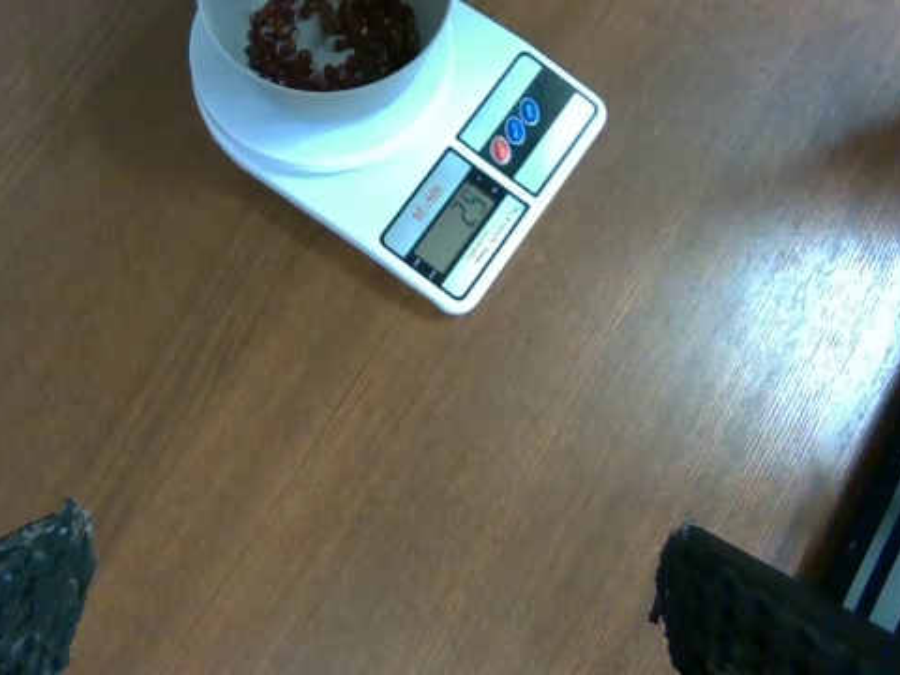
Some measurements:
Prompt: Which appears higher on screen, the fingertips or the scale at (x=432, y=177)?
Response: The scale at (x=432, y=177).

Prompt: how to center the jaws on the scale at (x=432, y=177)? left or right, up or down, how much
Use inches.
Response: Right 1.0 in and up 0.2 in.

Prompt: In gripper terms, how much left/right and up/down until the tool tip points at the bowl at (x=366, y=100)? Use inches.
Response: Left 0.4 in and up 1.8 in.

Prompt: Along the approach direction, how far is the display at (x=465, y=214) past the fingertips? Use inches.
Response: 10.1 in.

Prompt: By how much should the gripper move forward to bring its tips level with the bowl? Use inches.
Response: 9.5 in.

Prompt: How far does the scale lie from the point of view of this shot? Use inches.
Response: 13.0 in.

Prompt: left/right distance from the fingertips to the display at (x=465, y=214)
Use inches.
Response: Right 1.7 in.

